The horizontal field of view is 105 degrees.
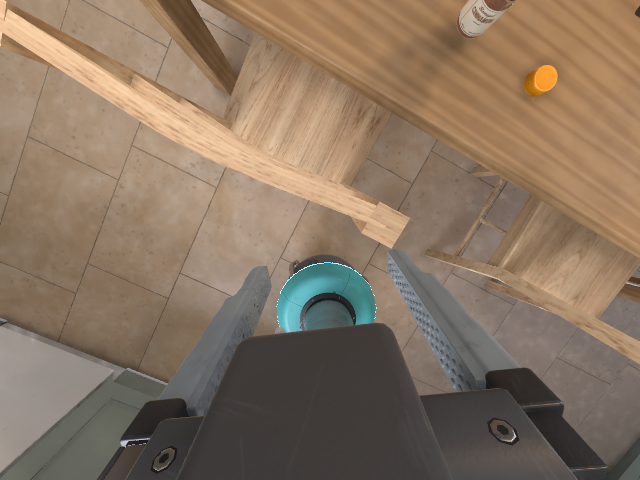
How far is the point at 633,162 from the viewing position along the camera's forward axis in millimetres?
422

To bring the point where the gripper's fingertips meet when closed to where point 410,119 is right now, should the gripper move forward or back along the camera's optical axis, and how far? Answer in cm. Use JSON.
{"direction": "forward", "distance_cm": 25.4}

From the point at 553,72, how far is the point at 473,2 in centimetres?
18.3

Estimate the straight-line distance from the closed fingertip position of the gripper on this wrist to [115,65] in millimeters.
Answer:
361

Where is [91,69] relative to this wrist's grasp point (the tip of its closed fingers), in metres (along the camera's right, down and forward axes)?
(-0.194, -0.160, 0.034)

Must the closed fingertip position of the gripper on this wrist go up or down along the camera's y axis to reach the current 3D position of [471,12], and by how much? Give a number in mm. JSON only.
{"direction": "up", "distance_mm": 313}

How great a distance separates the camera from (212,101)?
107.1 cm

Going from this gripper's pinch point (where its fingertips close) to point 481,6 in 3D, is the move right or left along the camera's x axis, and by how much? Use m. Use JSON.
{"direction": "right", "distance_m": 0.193}

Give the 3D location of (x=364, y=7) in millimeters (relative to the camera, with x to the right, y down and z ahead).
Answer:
(67, -348, 365)

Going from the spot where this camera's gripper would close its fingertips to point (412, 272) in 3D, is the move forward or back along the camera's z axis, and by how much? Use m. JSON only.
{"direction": "back", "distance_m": 0.040}

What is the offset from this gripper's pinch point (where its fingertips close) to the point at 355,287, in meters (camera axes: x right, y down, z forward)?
(0.115, 0.142, 0.663)

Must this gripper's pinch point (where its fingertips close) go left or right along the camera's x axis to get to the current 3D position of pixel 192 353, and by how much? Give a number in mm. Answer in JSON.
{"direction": "left", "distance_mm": 54}

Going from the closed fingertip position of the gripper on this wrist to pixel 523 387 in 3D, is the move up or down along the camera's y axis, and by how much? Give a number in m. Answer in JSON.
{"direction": "down", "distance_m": 0.018}

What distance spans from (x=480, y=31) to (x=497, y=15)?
0.097ft

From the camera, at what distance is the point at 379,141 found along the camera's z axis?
3.698ft

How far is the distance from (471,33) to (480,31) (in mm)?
11

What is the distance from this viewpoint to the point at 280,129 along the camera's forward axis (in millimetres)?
676

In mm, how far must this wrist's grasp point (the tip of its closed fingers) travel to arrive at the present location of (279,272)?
1082

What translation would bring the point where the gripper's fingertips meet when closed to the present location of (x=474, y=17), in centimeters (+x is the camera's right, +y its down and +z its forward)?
(19.4, -30.7, 14.8)

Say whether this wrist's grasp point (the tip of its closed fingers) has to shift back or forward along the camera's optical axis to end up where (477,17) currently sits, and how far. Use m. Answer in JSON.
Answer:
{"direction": "forward", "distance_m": 0.145}
